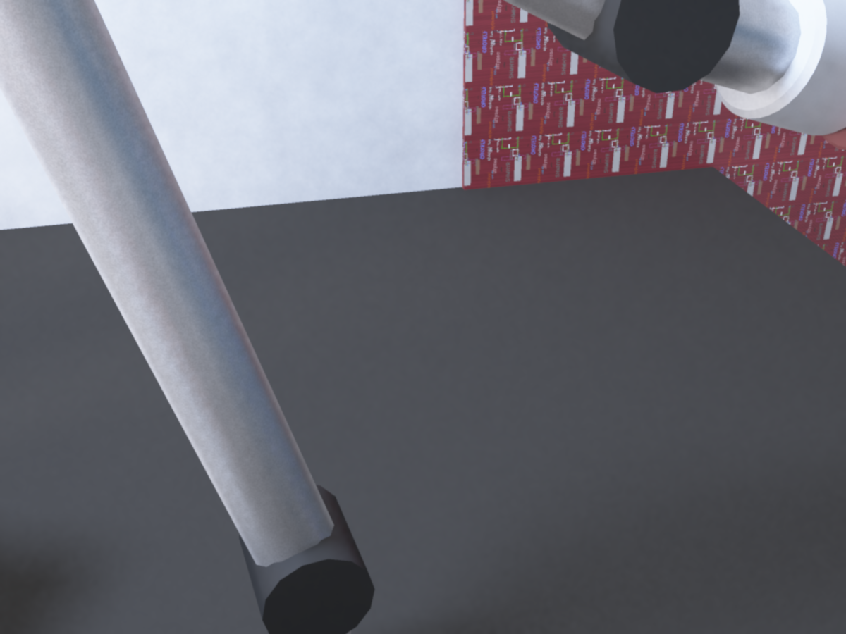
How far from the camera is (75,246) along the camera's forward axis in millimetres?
1082

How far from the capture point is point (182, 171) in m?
1.136

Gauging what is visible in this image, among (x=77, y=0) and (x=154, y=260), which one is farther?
(x=154, y=260)

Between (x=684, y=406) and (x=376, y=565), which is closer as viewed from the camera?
(x=376, y=565)

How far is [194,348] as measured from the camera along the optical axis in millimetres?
389

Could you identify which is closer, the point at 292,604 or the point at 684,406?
the point at 292,604

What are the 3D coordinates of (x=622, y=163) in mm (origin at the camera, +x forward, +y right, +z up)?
(1242, 252, 193)

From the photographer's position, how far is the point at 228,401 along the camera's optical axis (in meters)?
0.407

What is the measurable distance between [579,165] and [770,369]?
458mm

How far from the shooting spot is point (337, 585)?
46.3 centimetres

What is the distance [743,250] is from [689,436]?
358 mm

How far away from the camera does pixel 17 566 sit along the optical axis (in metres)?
0.651

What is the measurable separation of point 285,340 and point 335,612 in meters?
0.454

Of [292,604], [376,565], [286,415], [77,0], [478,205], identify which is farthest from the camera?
[478,205]

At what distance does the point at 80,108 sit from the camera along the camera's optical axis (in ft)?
1.091

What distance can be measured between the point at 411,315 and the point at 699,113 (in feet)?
1.720

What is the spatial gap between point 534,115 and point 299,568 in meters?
0.838

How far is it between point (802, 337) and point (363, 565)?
0.578 metres

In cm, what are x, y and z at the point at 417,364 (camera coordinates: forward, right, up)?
(86.3, -0.5, -4.2)

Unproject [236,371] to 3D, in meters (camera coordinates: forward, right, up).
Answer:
(0.404, -0.077, -0.022)

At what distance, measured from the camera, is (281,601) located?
0.456m

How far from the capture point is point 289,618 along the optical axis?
462 millimetres

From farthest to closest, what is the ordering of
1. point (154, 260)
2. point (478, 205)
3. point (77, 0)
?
1. point (478, 205)
2. point (154, 260)
3. point (77, 0)
